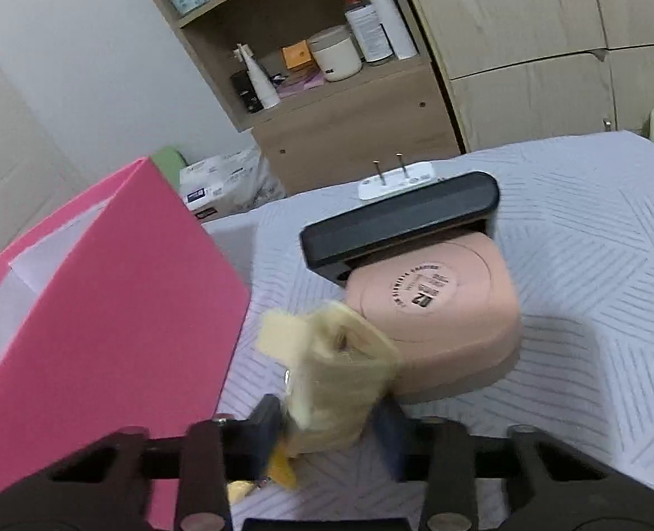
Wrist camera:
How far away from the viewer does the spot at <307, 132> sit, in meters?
The camera is separated from the spot at <307, 132> by 0.931 meters.
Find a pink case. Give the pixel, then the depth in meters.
<443, 325>, 0.146 meters
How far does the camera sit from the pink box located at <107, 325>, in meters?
The z-distance from the camera to the pink box located at <107, 325> is 0.148 meters.
